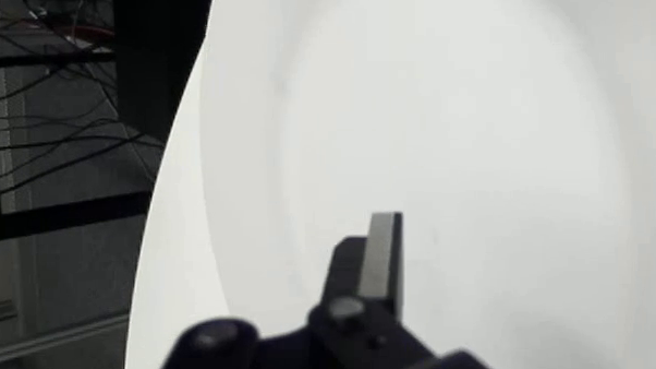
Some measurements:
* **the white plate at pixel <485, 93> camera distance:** 0.21 m
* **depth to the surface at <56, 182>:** 2.98 m
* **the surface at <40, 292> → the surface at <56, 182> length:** 0.76 m
